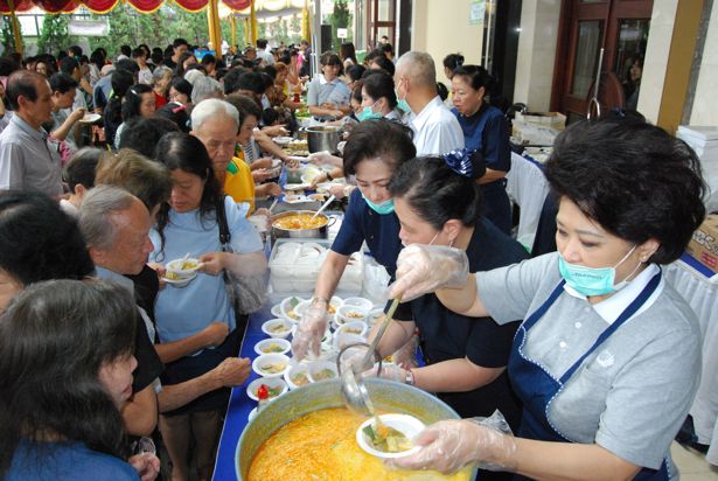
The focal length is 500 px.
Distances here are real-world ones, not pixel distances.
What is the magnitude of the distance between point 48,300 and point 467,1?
8164 mm

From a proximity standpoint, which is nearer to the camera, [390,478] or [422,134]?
[390,478]

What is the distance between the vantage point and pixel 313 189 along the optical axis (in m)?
3.86

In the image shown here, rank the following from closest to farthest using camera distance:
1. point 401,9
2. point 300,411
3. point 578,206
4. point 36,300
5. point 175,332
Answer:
point 36,300 → point 578,206 → point 300,411 → point 175,332 → point 401,9

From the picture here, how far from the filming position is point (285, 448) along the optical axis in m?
1.30

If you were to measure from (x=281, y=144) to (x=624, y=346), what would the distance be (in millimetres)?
4405

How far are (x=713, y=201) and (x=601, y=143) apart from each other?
88.9 inches

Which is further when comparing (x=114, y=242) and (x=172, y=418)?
(x=172, y=418)

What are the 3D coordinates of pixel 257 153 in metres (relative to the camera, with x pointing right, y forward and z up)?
(-0.90, 4.47, 0.77)

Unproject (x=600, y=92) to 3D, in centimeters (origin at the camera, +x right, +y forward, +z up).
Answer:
(235, 489, 144)

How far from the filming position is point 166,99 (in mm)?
5586

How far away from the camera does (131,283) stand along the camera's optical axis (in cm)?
156

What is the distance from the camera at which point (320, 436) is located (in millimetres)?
1335

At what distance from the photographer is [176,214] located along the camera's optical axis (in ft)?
6.53

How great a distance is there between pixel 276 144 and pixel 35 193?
3.80 metres

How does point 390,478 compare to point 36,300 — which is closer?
point 36,300

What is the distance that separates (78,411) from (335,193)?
245cm

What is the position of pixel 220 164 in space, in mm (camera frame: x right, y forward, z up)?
(-686, 2480, 378)

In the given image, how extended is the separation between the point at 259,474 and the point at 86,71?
9.60 meters

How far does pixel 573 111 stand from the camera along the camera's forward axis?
5.50 m

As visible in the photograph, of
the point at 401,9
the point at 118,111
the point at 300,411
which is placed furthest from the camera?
the point at 401,9

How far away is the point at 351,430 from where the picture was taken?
1347 millimetres

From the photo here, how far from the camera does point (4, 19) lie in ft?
41.0
